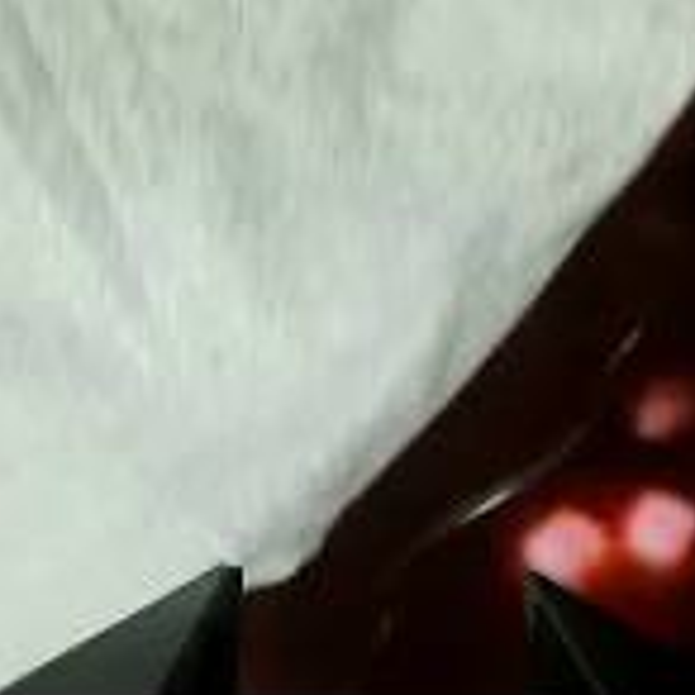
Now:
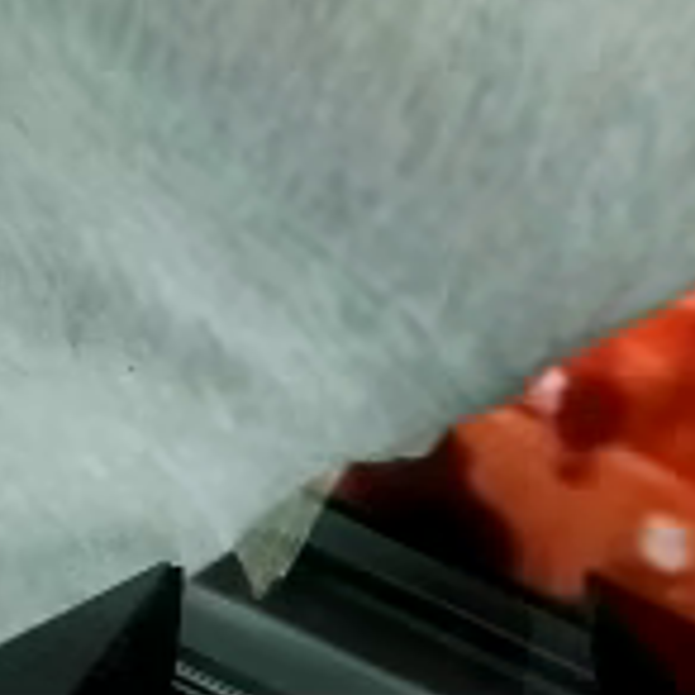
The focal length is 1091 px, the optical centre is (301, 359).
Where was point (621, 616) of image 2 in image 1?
on the gripper
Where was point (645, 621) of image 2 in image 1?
on the gripper
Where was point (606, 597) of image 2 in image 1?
on the gripper
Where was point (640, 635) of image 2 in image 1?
on the gripper
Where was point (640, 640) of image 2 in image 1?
on the gripper
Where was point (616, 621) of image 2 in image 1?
on the gripper
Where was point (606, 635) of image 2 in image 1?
on the gripper
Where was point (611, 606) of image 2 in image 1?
on the gripper
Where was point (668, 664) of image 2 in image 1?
on the gripper
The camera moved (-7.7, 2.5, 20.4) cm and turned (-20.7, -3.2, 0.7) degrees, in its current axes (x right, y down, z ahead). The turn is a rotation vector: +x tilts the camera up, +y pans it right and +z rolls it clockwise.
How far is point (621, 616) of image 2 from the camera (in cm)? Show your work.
Match in image 1: it moves with the camera, so can't triangulate
Estimated depth ≈ 14.3 cm
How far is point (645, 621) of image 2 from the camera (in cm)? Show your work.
Match in image 1: it moves with the camera, so can't triangulate
Estimated depth ≈ 13.9 cm
